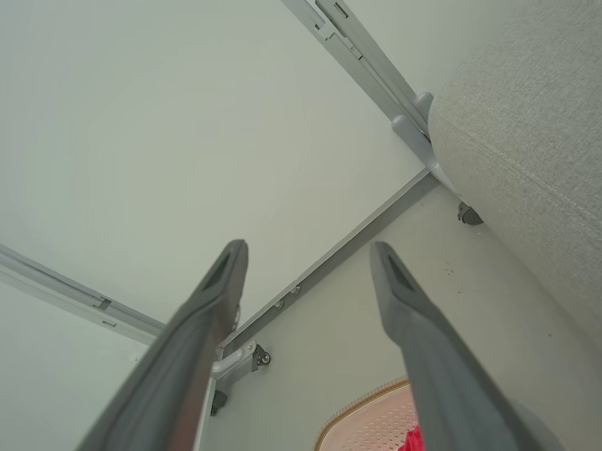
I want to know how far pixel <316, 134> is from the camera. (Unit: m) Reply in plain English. The camera is separated from pixel <316, 134> by 0.722 meters.
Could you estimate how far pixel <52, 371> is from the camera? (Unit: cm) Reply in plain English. Pixel <52, 371> has a depth from the camera of 70.1 centimeters.
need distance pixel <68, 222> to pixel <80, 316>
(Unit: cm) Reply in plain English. A straight line from pixel <68, 222> to pixel <80, 316> would be 26.1 centimeters long.
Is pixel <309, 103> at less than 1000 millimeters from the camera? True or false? True
